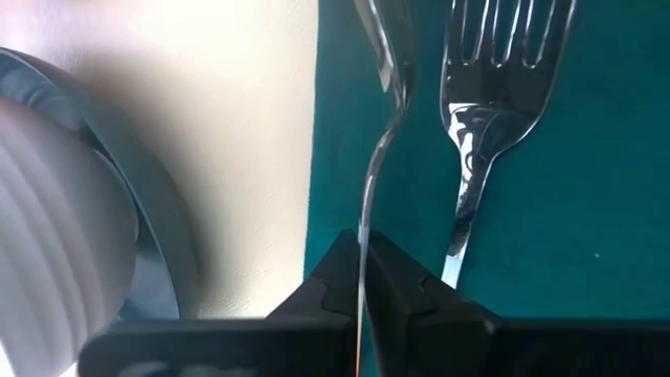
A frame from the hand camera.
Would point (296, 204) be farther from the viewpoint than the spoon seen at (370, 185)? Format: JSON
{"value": true}
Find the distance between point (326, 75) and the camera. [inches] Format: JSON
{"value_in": 4.1}
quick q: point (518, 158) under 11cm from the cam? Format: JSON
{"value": true}
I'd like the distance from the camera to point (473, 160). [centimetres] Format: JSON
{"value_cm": 9.1}
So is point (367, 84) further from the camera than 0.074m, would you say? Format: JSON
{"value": true}
